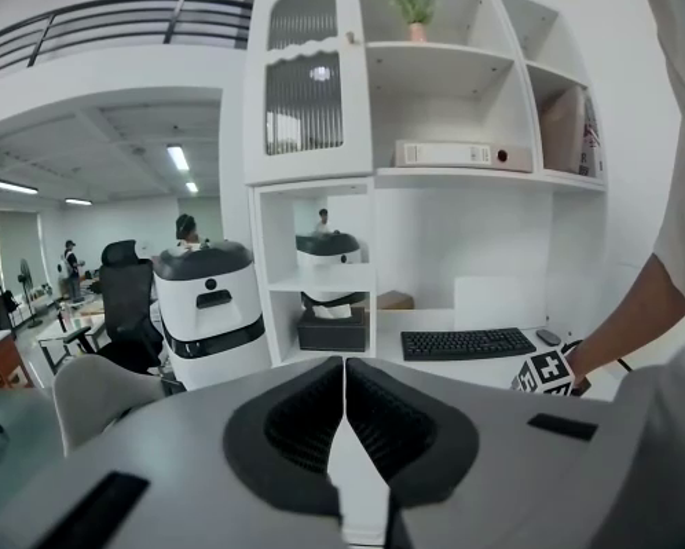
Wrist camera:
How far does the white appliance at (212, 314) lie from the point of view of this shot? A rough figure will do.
Around 35 inches.
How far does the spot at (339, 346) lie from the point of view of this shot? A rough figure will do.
Around 24 inches.
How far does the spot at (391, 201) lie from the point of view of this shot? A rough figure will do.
Around 50 inches.
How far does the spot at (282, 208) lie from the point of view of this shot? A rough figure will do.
Around 22 inches.
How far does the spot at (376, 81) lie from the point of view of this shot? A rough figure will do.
Around 18 inches.
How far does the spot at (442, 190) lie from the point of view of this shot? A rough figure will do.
Around 39 inches.
